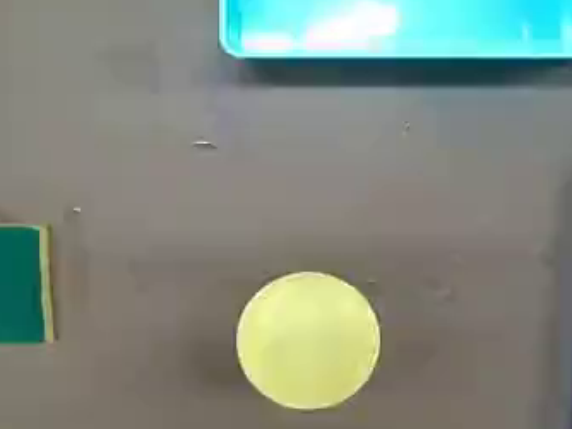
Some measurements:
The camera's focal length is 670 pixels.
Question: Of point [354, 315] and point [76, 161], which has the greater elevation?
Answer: point [354, 315]

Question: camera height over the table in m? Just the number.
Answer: 0.570

